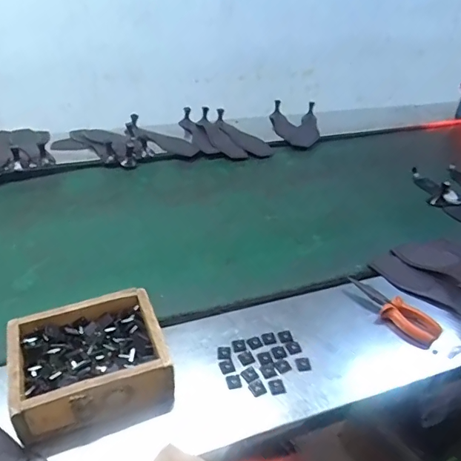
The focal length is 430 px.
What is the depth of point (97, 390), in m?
0.512
